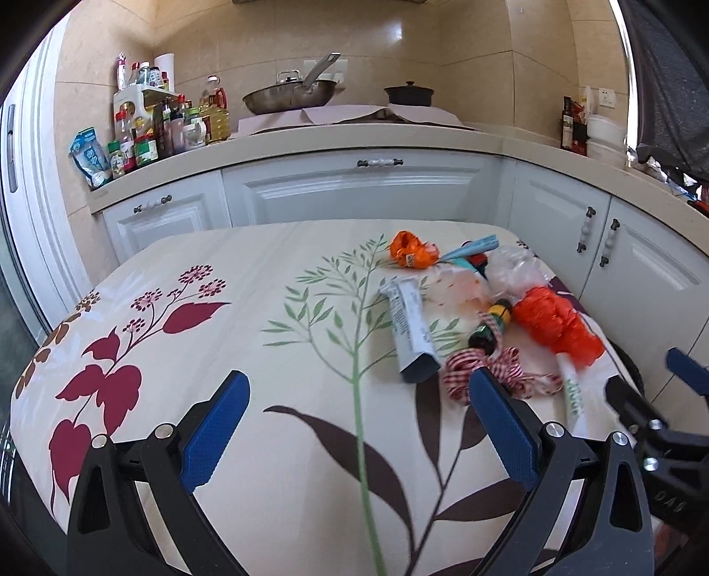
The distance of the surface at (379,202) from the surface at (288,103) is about 42.5 cm.
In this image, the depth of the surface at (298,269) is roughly 33.0 cm.
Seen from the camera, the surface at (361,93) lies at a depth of 94.0 cm.
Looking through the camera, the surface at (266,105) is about 64.6 cm away.
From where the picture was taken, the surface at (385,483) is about 12.7 cm away.
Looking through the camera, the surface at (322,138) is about 54.8 cm away.
